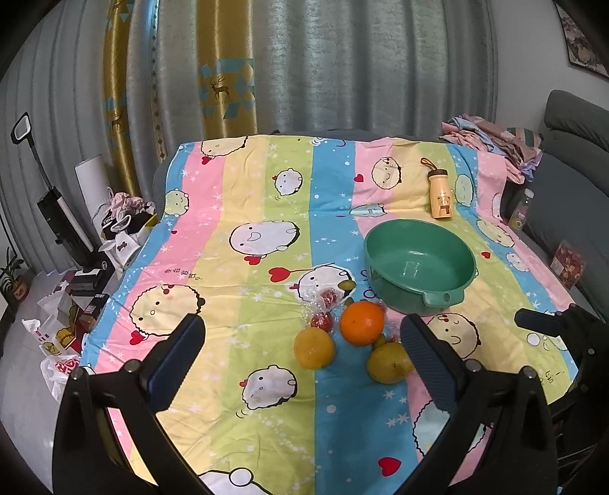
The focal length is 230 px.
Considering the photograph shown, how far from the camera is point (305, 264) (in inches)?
18.23

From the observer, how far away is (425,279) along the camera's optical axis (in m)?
0.408

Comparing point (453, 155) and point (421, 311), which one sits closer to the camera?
point (421, 311)

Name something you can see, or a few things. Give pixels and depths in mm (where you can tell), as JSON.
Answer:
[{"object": "yellow citrus fruit", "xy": [314, 348], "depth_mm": 270}, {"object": "empty green basin", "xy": [419, 263], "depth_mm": 443}, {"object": "yellow-green pear-like fruit", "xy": [389, 363], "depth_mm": 237}, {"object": "striped cartoon cloth", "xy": [247, 213], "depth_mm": 627}, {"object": "strap", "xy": [428, 163], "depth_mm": 593}, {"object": "grey sofa", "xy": [571, 152]}]

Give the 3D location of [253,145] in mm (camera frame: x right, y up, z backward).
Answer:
(-149, 296, -609)

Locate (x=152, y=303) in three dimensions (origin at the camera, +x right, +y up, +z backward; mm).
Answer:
(-292, -104, -368)

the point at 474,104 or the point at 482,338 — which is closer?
the point at 482,338

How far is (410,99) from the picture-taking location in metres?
0.893

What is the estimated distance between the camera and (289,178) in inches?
24.16

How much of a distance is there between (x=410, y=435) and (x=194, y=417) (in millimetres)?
268

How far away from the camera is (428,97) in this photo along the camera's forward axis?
2.926 feet

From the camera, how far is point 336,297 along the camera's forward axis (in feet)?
1.208

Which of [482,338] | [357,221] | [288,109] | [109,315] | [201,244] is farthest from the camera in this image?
[288,109]

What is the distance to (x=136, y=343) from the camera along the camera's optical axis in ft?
0.967

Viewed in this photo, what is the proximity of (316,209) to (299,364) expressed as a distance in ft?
1.465

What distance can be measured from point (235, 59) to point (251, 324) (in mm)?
1008

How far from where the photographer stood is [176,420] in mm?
205

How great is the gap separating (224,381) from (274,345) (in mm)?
91
